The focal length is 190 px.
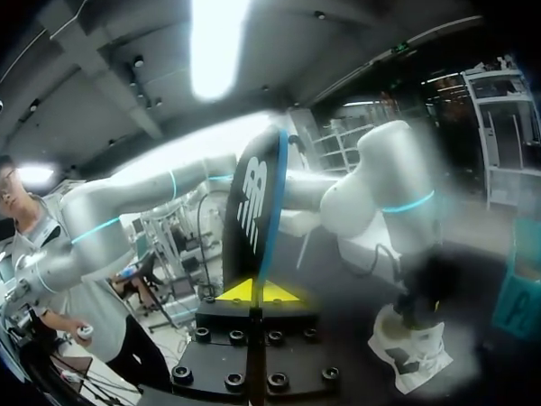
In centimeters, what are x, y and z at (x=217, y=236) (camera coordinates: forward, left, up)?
(413.1, 118.8, -75.9)

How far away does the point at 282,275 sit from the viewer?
791 mm

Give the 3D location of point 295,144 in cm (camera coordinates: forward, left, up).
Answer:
(488.3, -66.6, 154.9)

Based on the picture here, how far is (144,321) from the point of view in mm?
1743

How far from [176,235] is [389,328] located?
3996 mm

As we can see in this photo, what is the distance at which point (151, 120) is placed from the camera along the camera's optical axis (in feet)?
10.475

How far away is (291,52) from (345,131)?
208.8cm

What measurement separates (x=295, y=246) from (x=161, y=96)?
3.891m

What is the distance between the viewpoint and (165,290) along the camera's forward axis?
2519 mm

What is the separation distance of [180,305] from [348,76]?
16.397 feet

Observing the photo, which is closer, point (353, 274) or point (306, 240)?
point (353, 274)

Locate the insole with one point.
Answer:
[252, 204]

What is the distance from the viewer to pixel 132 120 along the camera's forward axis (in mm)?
3226

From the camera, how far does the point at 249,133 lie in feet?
15.346

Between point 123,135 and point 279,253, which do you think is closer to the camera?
point 279,253

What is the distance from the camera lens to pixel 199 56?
4.001 feet

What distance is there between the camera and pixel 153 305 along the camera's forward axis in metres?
2.005

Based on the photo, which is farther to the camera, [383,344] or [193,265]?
[193,265]
